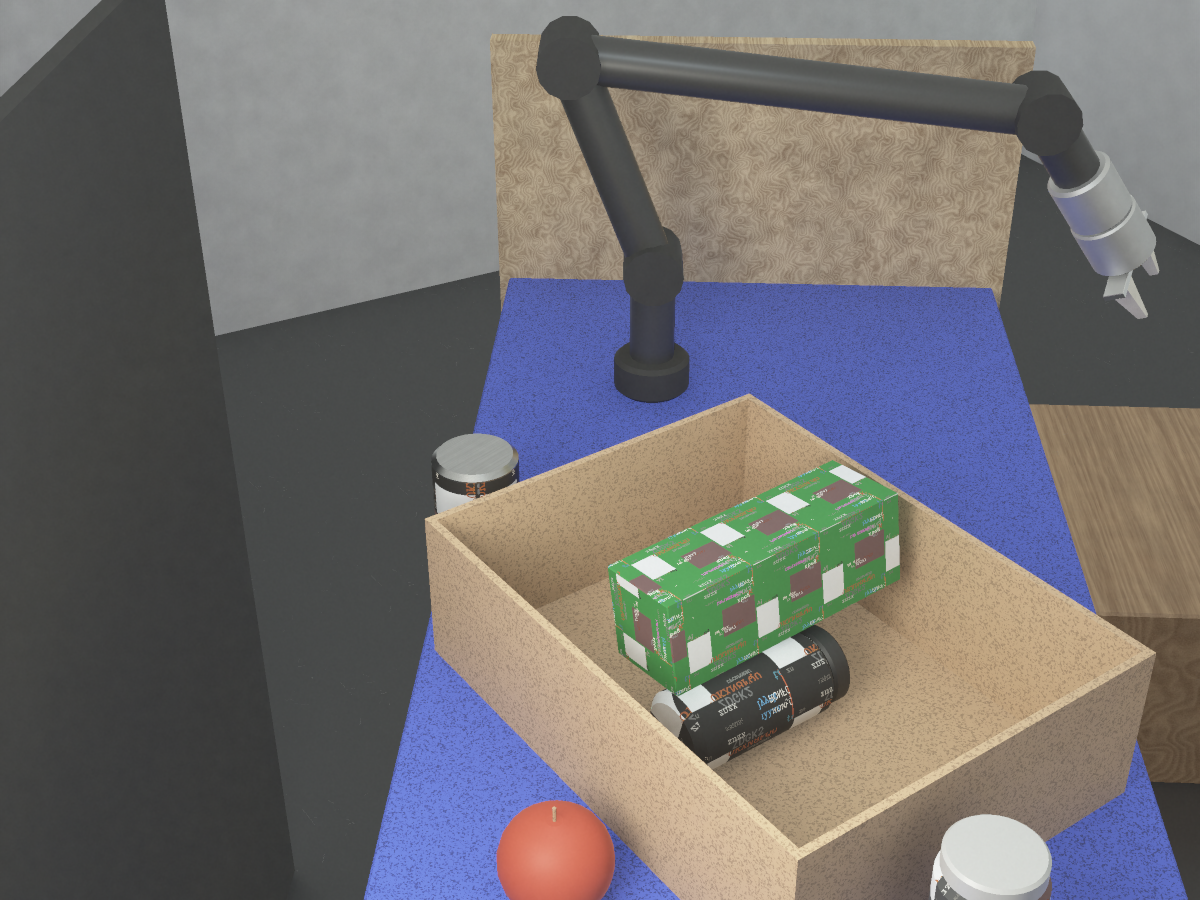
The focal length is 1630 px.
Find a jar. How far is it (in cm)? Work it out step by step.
Position in the image: (757, 697)
Edges: (738, 665), (773, 736)
Span in pixels = sqrt((773 - 738)^2 + (736 - 665)^2) = 79 px
Real span ≈ 5.4 cm
Depth = focal length * real span / span in pixels = 1630 * 5.4 / 79 = 111.4 cm
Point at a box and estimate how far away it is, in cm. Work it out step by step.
Position in the image: (754, 575)
Edges: (617, 643), (897, 503)
Span in pixels = sqrt((897 - 617)^2 + (643 - 503)^2) = 313 px
Real span ≈ 21.9 cm
Depth = focal length * real span / span in pixels = 1630 * 21.9 / 313 = 114.0 cm
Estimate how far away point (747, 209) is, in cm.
169.4
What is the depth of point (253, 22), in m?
3.33
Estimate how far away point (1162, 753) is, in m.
2.40
